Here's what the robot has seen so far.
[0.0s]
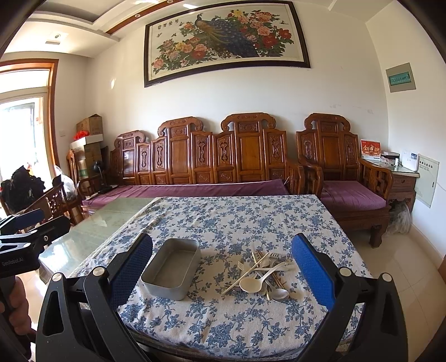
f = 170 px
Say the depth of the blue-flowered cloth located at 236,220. 74.2 cm.
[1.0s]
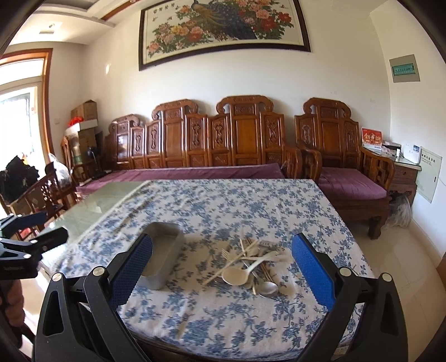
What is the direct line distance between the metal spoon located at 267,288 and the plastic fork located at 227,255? 15.0 cm.
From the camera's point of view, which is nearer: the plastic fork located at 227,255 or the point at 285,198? The plastic fork located at 227,255.
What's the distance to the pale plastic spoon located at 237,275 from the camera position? 36.2 cm.
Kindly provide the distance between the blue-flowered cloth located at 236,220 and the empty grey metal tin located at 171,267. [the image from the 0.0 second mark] 36.0 cm.
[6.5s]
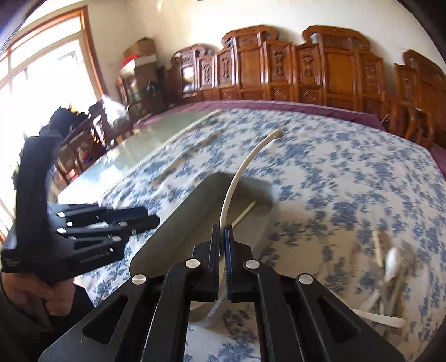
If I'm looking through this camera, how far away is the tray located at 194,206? 26.7 cm.
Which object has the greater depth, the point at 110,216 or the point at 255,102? The point at 255,102.
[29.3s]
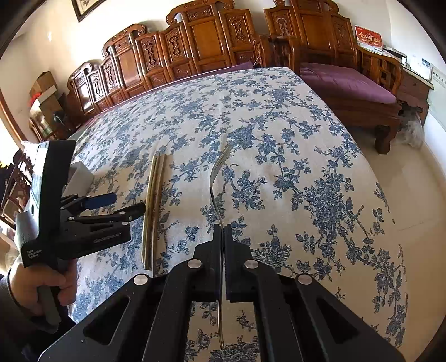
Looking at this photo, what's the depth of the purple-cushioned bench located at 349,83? 53.7 cm.
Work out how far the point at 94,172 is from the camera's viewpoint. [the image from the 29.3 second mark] 34.3 cm.
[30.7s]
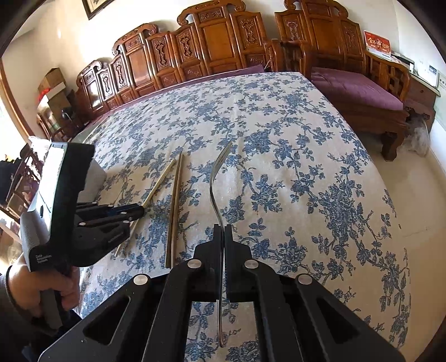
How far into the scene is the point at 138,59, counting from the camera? 104.4 cm.
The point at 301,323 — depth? 5.0 cm.
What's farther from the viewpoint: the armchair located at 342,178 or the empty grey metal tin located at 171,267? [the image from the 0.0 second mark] The armchair.
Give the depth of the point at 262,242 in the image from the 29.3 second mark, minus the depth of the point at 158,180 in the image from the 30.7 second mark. -10.6 cm.
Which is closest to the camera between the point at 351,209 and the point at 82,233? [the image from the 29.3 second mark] The point at 82,233.
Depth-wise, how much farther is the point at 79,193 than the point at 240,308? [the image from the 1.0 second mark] 111.3 cm.
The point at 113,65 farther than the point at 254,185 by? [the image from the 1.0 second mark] 59.8 cm.
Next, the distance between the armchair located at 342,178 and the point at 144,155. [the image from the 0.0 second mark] 214.1 cm.
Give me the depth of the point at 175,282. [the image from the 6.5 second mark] 6.5 cm.
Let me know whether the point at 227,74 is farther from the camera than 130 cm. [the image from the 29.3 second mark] No.
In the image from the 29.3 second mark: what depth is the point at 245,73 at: 51.6 cm.
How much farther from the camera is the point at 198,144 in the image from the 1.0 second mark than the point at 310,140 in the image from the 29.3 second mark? 134.7 cm.
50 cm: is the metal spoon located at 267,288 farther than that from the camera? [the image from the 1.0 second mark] No.
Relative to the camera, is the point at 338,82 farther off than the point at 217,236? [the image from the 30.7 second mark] Yes.
